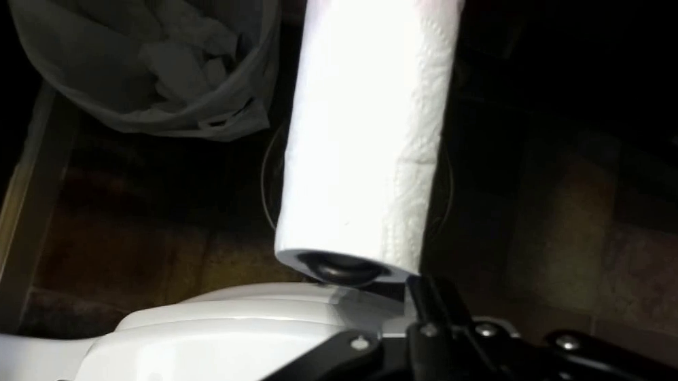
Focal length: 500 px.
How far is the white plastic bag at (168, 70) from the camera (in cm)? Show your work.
Physical span ≈ 25.5 cm
Edges: (37, 70), (278, 70)
Span in the image = 278 − 37 = 241 px
Depth = focal length × physical span / span in the image = 500 × 25.5 / 241 = 52.9 cm
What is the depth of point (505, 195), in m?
0.796
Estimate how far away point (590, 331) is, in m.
0.767
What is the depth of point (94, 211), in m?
0.772
